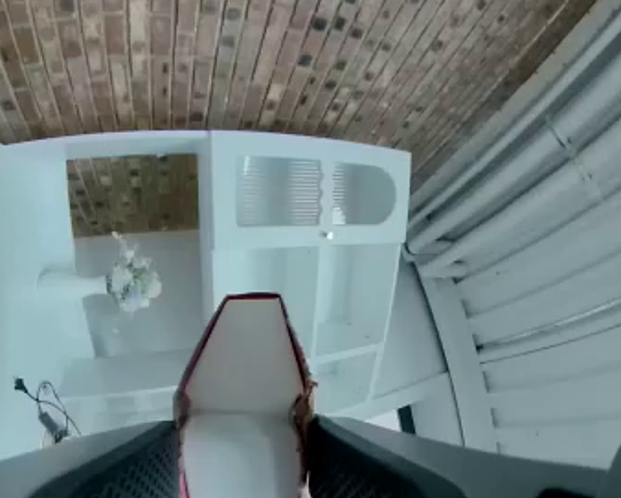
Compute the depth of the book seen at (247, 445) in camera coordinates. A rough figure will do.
It's 7 cm away.
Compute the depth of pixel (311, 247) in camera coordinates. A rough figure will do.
It's 92 cm away.
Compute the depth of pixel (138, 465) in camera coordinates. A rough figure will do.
It's 5 cm away.
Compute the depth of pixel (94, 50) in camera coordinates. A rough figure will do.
It's 54 cm away.
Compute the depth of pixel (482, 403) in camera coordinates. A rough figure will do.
It's 168 cm away.
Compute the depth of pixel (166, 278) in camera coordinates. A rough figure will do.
It's 131 cm away.
